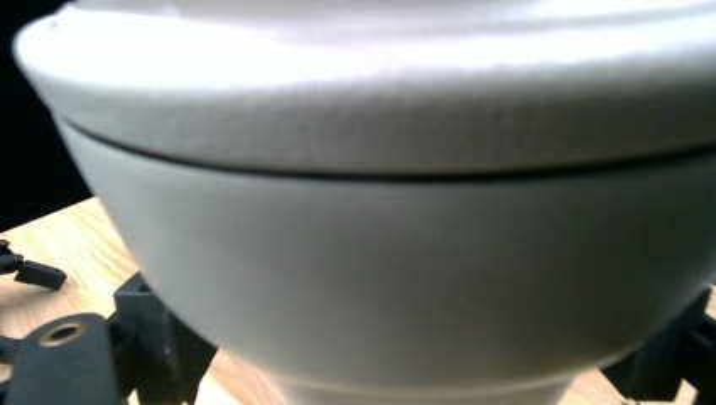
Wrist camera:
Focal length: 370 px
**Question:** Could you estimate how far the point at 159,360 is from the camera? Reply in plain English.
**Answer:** In this image, the depth of the point at 159,360 is roughly 8 cm.

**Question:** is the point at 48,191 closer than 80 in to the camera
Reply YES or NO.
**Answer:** YES

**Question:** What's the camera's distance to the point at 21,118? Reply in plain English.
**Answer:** Looking through the camera, the point at 21,118 is about 112 cm away.

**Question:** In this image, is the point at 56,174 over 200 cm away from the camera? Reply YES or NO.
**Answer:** NO

